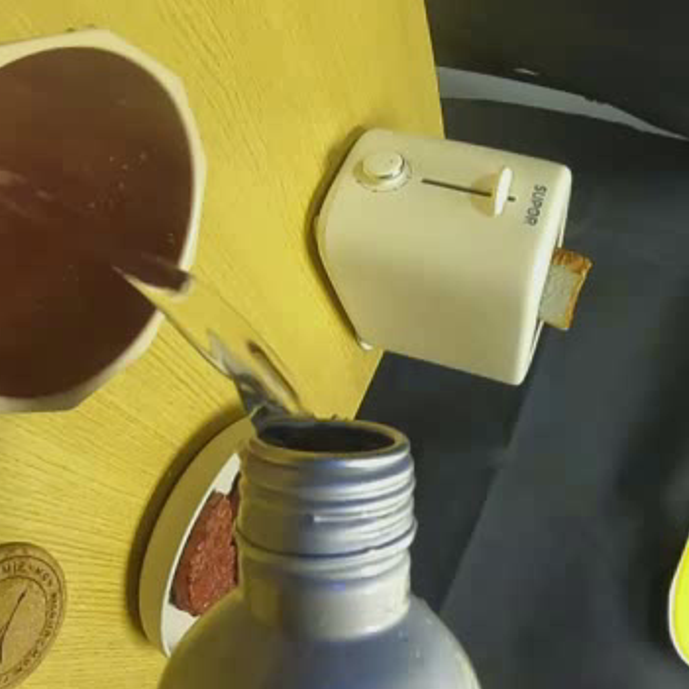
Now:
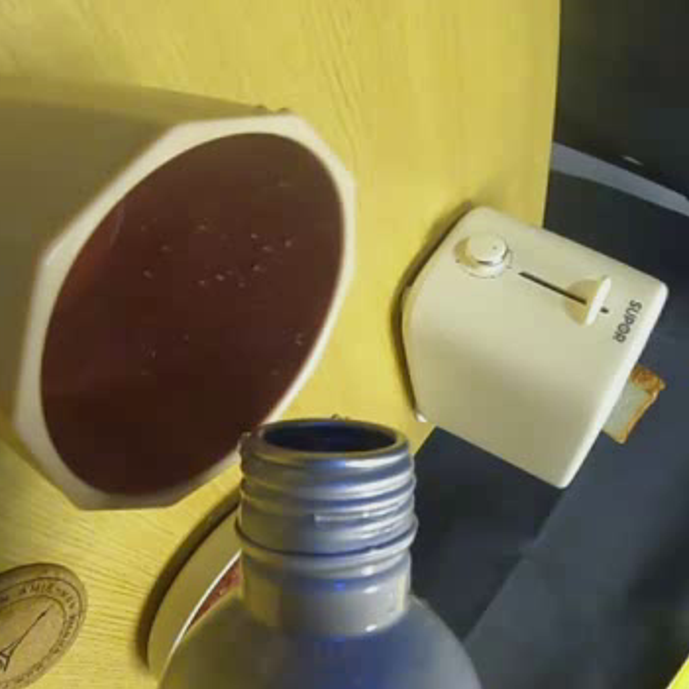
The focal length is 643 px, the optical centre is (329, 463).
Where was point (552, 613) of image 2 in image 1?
[543, 517]
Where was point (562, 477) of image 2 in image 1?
[515, 374]
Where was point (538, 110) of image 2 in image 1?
[413, 37]
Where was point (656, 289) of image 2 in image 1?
[559, 171]
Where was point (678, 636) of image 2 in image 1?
[673, 516]
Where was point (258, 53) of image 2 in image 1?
[100, 13]
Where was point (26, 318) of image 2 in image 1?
out of view
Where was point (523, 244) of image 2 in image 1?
[419, 154]
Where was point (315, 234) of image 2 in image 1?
[161, 139]
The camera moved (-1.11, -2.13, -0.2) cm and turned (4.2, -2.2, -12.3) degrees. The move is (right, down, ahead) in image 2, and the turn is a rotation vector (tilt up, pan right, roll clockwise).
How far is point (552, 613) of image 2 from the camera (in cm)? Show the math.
In image 1: (543, 517)
Lens distortion: too large to triangulate
Depth ≈ 67.1 cm
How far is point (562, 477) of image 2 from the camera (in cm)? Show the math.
In image 1: (515, 374)
Lens distortion: too large to triangulate
Depth ≈ 47.2 cm
